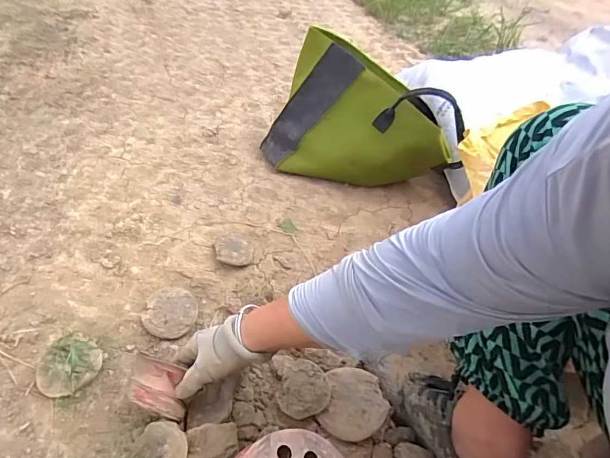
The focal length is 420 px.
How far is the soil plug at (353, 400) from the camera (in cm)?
53.7
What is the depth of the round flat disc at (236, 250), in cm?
78.3
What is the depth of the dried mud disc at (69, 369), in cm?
56.6
